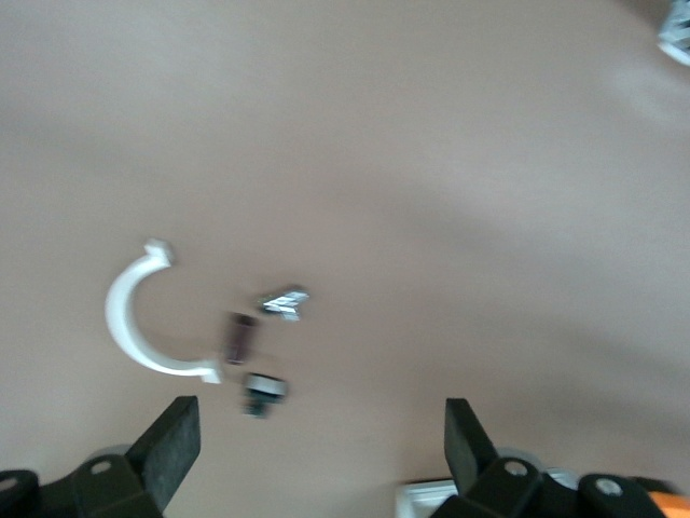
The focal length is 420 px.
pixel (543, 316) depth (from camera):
595 millimetres
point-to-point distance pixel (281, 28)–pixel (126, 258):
324 millimetres
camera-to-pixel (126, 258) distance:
510 millimetres
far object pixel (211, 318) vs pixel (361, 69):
Pixel (211, 318)
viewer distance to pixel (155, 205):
494 millimetres
